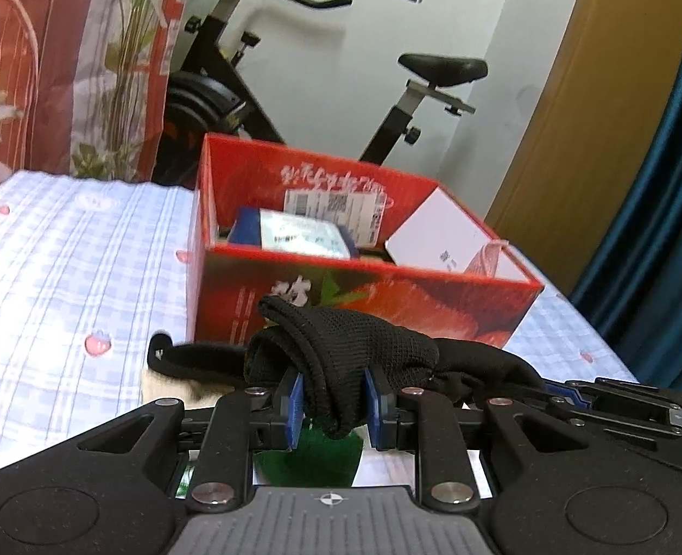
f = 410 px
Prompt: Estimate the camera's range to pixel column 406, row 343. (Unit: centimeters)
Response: Around 15.7 centimeters.

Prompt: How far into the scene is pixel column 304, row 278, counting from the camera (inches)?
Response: Close to 10.5 inches.

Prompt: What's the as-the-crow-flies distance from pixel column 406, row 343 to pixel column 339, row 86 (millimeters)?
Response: Looks like 1289 millimeters.

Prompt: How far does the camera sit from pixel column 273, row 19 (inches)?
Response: I'd estimate 44.9 inches.

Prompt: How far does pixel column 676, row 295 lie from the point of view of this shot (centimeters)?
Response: It's about 62.8 centimeters away.

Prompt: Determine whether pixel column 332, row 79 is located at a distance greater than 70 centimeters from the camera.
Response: yep

